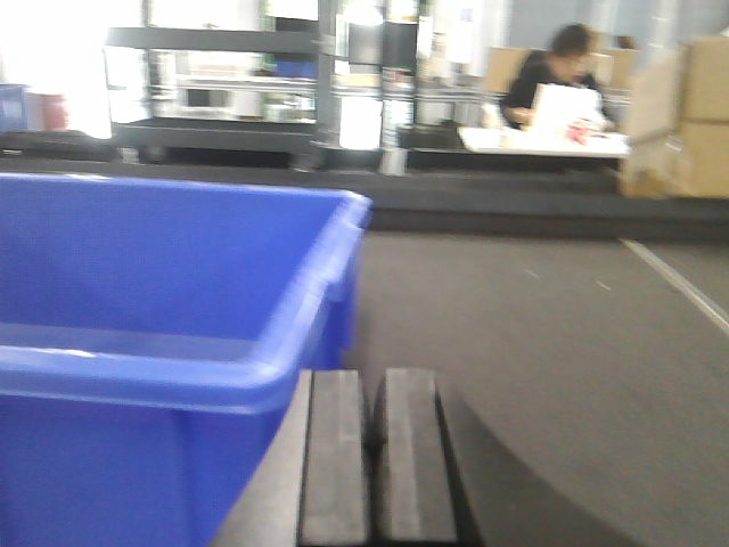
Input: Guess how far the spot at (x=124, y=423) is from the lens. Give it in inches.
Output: 9.8 inches
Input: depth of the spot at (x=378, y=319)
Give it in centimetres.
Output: 67.1 centimetres
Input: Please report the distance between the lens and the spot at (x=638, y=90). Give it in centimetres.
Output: 112.9 centimetres
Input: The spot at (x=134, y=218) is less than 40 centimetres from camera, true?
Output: no
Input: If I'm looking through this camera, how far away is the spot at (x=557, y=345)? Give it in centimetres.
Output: 62.0 centimetres
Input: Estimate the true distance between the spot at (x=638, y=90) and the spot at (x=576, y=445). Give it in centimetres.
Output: 90.4 centimetres
